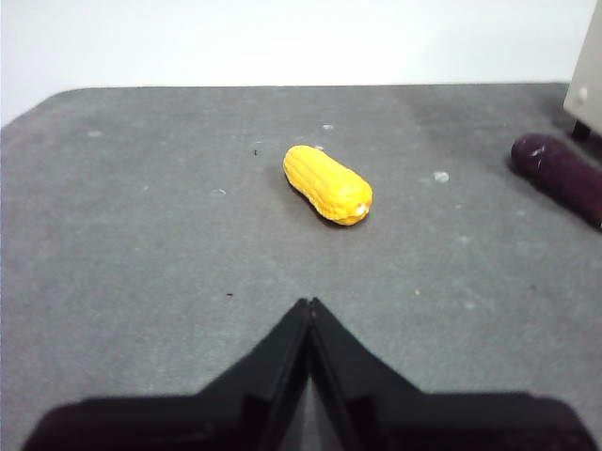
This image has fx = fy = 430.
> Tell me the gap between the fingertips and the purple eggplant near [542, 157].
15.3 inches.
